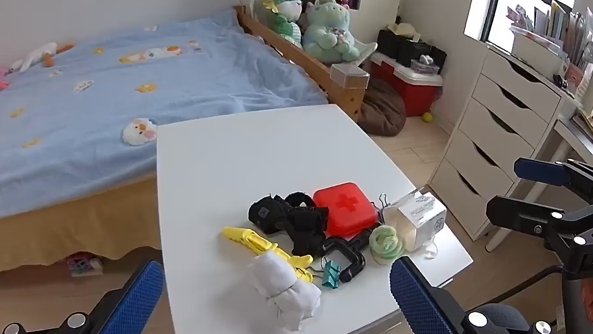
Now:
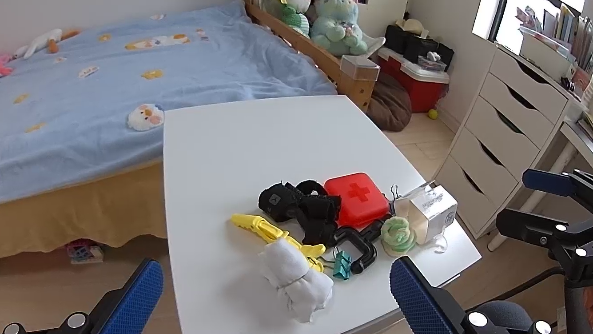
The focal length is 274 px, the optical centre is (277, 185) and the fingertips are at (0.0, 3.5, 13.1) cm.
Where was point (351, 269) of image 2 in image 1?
[340, 278]
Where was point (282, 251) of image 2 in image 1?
[270, 262]
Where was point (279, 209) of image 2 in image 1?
[268, 222]
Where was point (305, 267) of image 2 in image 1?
[292, 277]
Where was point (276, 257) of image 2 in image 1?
[265, 268]
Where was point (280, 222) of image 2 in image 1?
[269, 234]
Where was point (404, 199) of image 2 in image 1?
[392, 207]
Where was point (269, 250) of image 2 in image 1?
[257, 262]
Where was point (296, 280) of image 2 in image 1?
[284, 291]
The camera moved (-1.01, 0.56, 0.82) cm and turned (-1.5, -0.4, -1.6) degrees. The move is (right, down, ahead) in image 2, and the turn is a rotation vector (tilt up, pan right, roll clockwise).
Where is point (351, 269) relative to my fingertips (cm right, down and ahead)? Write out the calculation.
Match in image 1: (340, 278)
Lens distortion: too large to triangulate
Depth ≈ 24.6 cm
Right of the camera ≈ 7.1 cm
Down from the camera ≈ 8.0 cm
Offset = (right, down, depth) − fingertips = (7.1, 8.0, 24.6) − (0.0, 3.5, 13.1) = (7.1, 4.5, 11.5) cm
Is that point where the fingertips would close? no
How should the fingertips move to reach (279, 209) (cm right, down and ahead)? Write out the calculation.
Match in image 1: (268, 222)
Lens distortion: small
Without the rotation = (268, 222) rotated by (1.5, 0.4, 1.6) degrees = (269, 214)
Parallax in x = 269 − 279 = -10 px
Pixels from centre = 269 − 277 = -8 px
Depth = (focal length × move right − pixels from centre × move ahead) / parallax = (274 × (-1.01) − (-8) × 0.82) / (-10) = (-276.74 − (-6.56)) / (-10) = -270.18 / (-10) = 27.0 cm
Right of the camera = (x − centre x) × depth / focal length = (279 − 277) × 27.0 / 274 = 0.2 cm
Down from the camera = (y − centre y) × depth / focal length = (209 − 185) × 27.0 / 274 = 2.4 cm
Offset = (right, down, depth) − fingertips = (0.2, 2.4, 27.0) − (0.0, 3.5, 13.1) = (0.2, -1.1, 13.9) cm
Is that point where the fingertips would close? no
